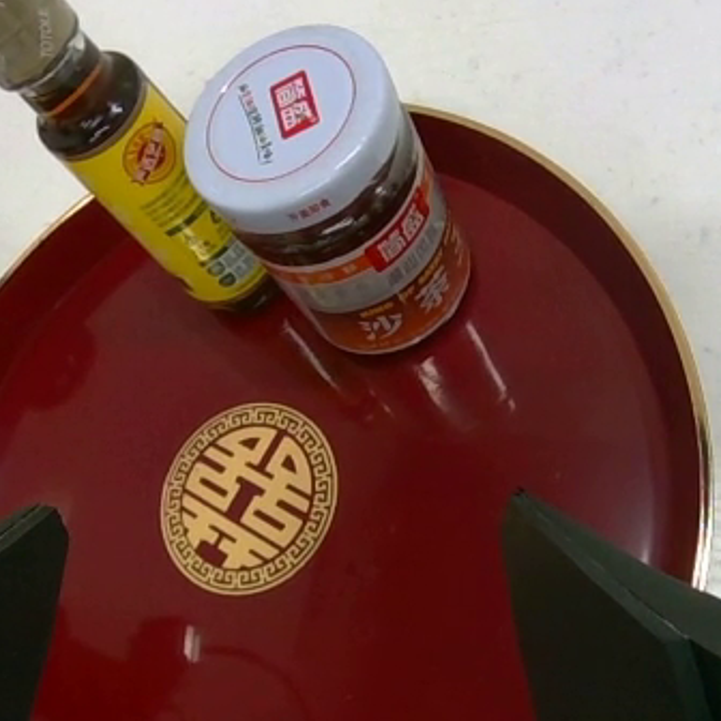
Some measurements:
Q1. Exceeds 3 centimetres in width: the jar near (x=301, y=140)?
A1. Yes

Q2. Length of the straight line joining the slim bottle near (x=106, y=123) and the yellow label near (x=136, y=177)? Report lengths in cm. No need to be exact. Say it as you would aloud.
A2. Two centimetres

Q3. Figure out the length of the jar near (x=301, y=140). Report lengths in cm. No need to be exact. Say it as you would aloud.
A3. Eleven centimetres

